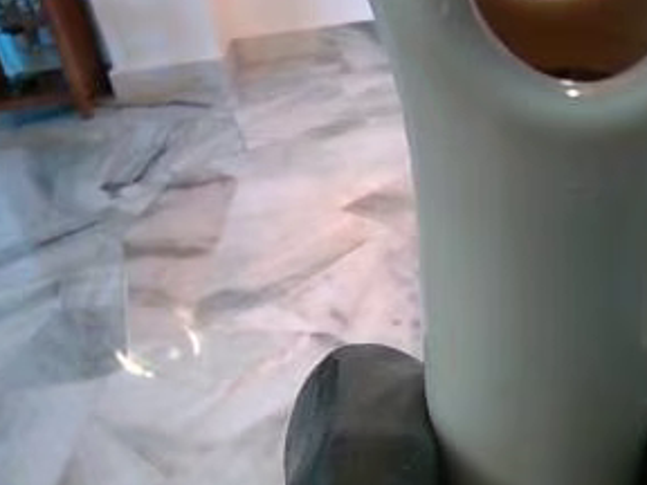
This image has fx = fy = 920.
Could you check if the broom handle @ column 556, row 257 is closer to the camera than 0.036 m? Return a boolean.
False

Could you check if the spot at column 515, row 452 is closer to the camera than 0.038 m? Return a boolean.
False

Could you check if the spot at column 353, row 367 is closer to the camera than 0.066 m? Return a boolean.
False

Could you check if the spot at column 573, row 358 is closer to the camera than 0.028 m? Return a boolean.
False

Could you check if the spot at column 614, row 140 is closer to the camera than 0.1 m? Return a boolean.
True

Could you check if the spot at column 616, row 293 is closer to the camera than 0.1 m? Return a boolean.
True

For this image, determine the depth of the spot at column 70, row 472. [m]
1.295 m.

